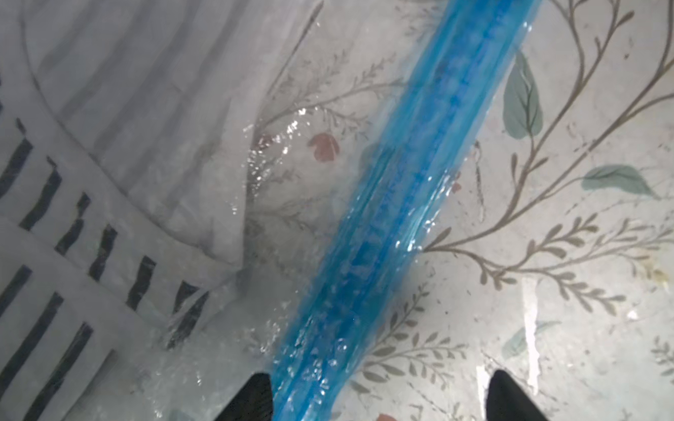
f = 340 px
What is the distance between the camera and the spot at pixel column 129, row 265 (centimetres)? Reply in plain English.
From the lens, the spot at pixel column 129, row 265 is about 15.2cm away.

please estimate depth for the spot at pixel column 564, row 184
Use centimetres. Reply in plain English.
The image puts the spot at pixel column 564, row 184 at a depth of 11.8cm.

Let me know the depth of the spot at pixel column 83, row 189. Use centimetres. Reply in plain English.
The camera is separated from the spot at pixel column 83, row 189 by 15.3cm.

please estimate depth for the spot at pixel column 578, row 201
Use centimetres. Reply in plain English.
The image puts the spot at pixel column 578, row 201 at a depth of 11.7cm.

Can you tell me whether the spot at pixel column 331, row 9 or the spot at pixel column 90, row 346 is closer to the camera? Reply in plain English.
In this photo, of the spot at pixel column 331, row 9 and the spot at pixel column 90, row 346, the one closer to the camera is the spot at pixel column 331, row 9.

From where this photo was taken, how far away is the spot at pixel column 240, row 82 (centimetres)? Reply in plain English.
Relative to the camera, the spot at pixel column 240, row 82 sits at a depth of 13.9cm.

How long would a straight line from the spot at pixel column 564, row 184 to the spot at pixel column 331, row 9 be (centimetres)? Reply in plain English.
The segment joining the spot at pixel column 564, row 184 and the spot at pixel column 331, row 9 has a length of 10.9cm.

